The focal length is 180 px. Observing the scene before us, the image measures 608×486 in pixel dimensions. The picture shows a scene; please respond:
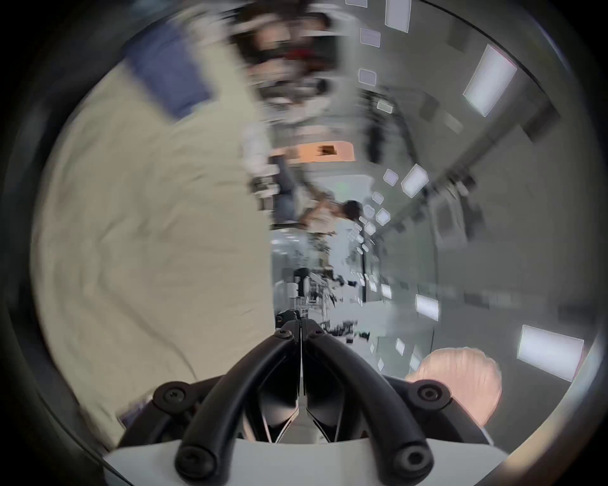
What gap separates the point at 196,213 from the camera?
44.1 centimetres

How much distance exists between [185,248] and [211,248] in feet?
0.374

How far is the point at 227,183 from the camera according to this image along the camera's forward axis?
58.7 centimetres

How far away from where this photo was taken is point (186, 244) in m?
0.403

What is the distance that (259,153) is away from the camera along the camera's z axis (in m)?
0.855

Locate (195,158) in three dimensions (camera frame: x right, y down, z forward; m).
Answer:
(-0.303, -0.236, 0.405)

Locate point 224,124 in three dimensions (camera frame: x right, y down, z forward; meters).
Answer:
(-0.286, -0.429, 0.518)

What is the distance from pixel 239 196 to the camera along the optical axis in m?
0.688

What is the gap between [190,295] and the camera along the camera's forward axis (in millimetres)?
411

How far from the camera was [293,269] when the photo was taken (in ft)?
14.133

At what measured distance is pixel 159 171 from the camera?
293 millimetres

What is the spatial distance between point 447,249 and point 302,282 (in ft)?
10.677

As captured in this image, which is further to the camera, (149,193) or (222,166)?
(222,166)

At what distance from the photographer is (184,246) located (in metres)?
0.398

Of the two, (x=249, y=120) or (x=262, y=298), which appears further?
(x=262, y=298)

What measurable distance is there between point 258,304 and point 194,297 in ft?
1.670

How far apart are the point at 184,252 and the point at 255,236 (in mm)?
475

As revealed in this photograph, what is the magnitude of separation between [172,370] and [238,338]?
0.385 meters

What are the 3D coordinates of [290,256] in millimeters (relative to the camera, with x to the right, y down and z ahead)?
(-302, 293, 3935)

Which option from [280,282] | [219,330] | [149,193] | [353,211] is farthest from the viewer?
[280,282]

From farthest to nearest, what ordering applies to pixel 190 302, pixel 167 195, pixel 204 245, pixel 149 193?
pixel 204 245 > pixel 190 302 > pixel 167 195 > pixel 149 193

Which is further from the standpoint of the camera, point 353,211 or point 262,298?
point 353,211

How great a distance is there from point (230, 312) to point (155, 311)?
35.3 cm
